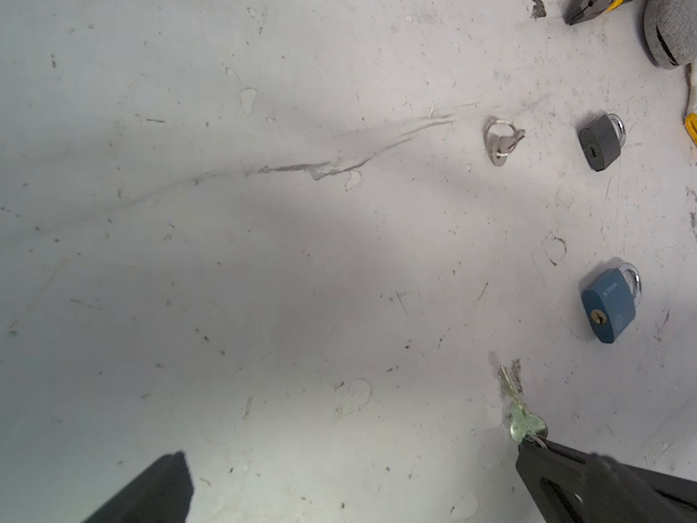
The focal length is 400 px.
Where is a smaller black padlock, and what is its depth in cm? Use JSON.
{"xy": [600, 137], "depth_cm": 28.9}
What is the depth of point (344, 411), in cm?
17.6
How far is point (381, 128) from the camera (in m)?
0.204
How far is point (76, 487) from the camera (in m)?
0.127
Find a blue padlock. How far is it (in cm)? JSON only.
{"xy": [611, 298], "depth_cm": 26.9}
